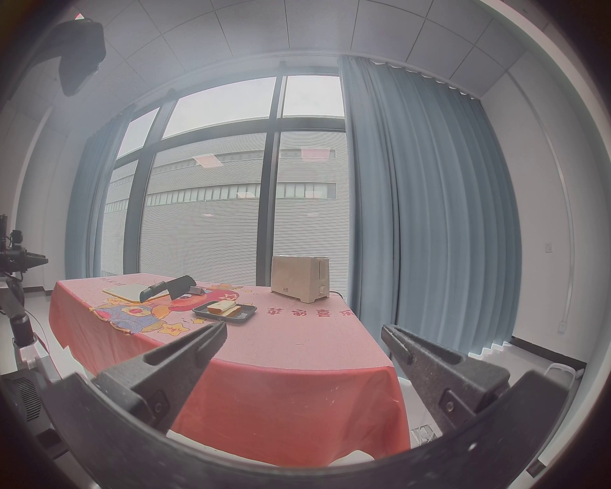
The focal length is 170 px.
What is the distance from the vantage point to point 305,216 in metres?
1.152

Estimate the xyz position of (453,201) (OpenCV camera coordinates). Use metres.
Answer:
(1.070, -0.314, 0.923)

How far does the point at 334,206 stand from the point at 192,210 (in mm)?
1177

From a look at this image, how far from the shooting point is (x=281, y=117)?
45.55 inches

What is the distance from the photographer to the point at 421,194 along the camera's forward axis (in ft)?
3.061

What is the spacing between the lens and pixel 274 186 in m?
1.120

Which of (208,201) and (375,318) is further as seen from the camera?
(208,201)

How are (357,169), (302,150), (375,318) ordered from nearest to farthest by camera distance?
1. (375,318)
2. (357,169)
3. (302,150)

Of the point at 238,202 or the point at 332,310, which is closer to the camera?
the point at 332,310

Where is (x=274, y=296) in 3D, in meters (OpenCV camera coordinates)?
(-0.120, 0.202, 0.629)

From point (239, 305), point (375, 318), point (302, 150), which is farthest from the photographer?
point (302, 150)

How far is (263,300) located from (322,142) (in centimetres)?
119.0

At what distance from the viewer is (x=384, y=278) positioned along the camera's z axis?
0.834 meters

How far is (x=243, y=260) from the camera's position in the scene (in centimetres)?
120.1

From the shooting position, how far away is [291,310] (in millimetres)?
477

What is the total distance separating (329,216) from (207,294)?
0.880 m

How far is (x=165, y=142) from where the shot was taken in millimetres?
1243

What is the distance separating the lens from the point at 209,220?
4.027 ft

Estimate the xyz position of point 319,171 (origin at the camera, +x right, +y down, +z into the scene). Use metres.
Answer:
(0.106, -0.537, 1.155)

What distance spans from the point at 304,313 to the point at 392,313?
678 mm

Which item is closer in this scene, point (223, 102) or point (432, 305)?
point (432, 305)

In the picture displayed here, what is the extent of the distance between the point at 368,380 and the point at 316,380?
0.260 feet

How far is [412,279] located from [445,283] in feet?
0.974
